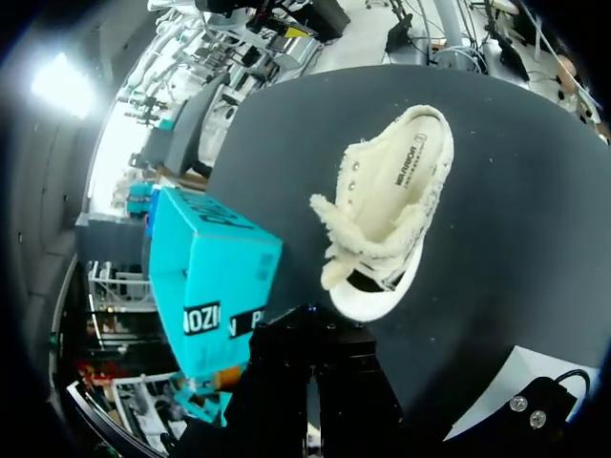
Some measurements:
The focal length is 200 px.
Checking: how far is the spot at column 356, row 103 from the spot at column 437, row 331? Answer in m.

0.356

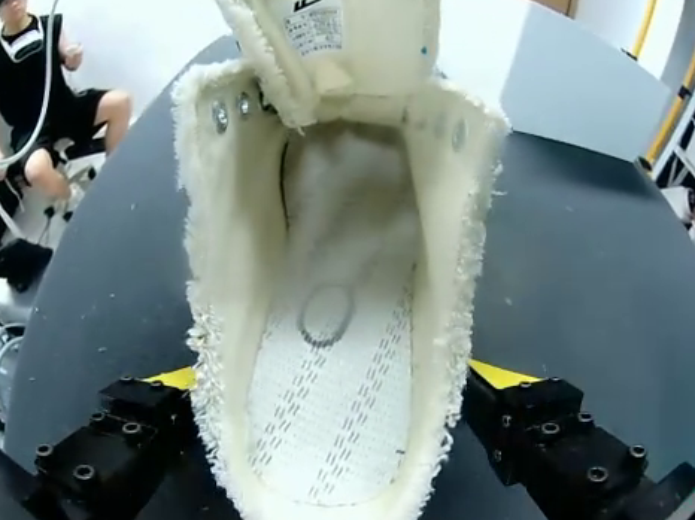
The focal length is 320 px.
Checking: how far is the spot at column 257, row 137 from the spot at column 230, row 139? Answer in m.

0.024

